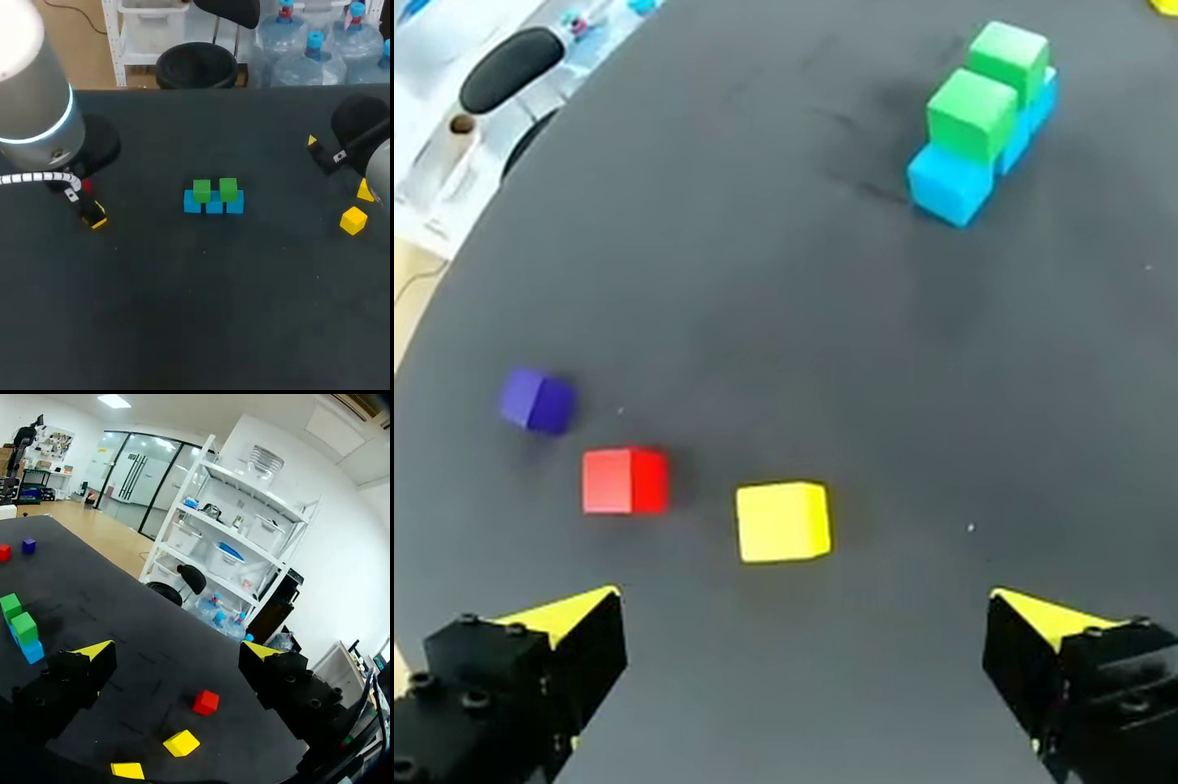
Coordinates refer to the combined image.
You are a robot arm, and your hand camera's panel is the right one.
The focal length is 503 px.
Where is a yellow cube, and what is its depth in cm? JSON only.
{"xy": [783, 518], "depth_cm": 19.3}
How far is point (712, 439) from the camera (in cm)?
24.2
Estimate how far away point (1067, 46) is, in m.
0.221
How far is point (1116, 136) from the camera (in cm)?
20.4
